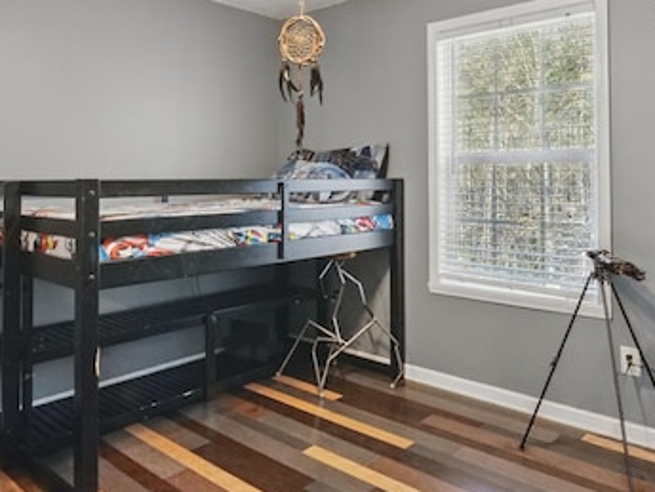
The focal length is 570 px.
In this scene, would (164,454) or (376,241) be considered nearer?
(164,454)

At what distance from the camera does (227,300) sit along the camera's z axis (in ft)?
11.2

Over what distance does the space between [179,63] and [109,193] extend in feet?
5.27

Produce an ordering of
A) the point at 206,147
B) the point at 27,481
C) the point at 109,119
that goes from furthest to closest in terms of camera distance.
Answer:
the point at 206,147 → the point at 109,119 → the point at 27,481

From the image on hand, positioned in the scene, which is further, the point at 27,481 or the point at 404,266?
the point at 404,266

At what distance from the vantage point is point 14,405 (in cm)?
247

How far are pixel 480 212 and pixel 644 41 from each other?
3.73ft

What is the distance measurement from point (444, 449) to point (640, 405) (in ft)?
2.92

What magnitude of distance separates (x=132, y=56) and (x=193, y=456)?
2096mm

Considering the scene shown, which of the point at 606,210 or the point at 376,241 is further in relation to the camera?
the point at 376,241

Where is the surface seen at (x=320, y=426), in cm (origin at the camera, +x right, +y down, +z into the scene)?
(-4, 84, 286)

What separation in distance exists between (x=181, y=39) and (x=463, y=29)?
66.0 inches

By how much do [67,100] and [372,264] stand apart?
1.99m

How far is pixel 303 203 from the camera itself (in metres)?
3.03

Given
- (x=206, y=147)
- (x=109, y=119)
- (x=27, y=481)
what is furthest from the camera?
(x=206, y=147)

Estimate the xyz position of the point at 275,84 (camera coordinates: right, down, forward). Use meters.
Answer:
(-0.38, -1.17, 3.98)

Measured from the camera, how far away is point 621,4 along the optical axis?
249cm

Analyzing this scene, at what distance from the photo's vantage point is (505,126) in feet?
9.74

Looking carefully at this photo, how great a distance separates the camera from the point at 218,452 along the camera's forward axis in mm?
2577

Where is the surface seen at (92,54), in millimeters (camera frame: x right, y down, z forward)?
(-1263, -1029, 2899)

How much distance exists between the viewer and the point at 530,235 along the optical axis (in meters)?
2.96

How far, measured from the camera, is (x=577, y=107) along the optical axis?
2.71m

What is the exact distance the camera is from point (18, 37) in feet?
8.56
